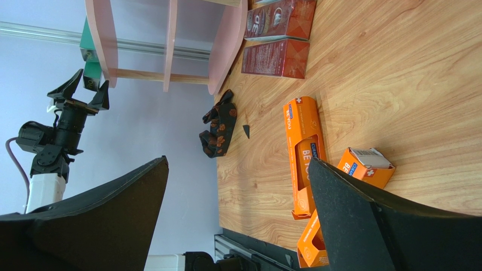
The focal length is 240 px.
How far am I from the orange carton at pixel (300, 110), measured at the fingertips?
A. 45.6 cm
B. 21.2 cm
C. 9.8 cm
D. 4.6 cm
Answer:
B.
how far r the fingers from the orange box at pixel (311, 250)
A. 30.1 cm
B. 20.8 cm
Answer:
B.
